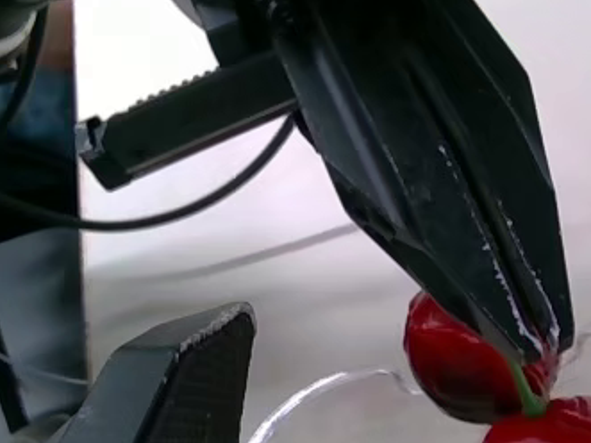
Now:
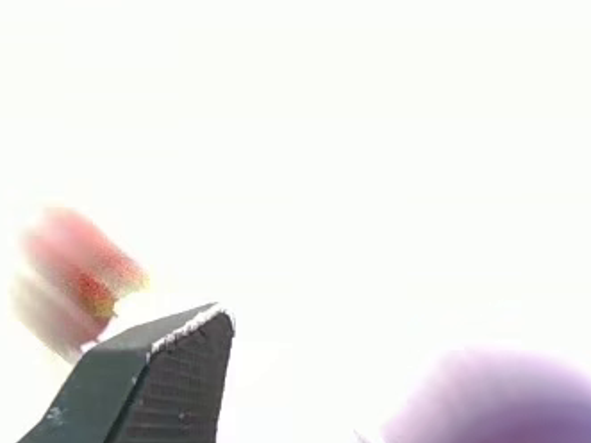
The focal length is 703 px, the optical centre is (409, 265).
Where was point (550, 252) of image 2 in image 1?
out of view
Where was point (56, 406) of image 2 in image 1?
on the gripper
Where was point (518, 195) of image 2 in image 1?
out of view
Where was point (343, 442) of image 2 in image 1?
out of view
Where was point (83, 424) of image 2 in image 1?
on the gripper
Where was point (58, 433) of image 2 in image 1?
on the gripper
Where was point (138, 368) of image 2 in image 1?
on the gripper
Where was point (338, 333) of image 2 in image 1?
out of view
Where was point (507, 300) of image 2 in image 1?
out of view
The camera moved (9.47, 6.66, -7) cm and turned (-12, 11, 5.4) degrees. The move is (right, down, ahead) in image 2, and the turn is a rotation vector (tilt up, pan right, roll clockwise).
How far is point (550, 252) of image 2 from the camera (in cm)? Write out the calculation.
In image 1: out of view, so can't triangulate
Depth: about 29.7 cm
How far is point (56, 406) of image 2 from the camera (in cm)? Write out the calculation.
In image 1: it moves with the camera, so can't triangulate
Depth: about 6.8 cm
